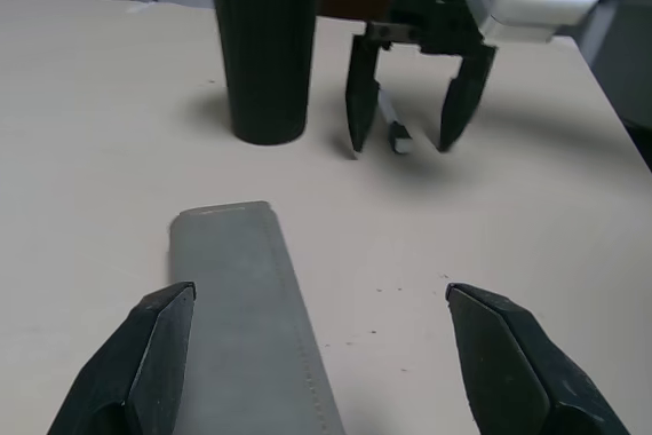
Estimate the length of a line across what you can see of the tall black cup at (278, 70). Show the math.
Physical size ~ 5.9 cm
Edges: (225, 70), (309, 70)
Size in pixels = 309 - 225 = 84 px
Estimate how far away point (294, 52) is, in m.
0.30
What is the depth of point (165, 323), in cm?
10.1
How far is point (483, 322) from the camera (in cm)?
10.2
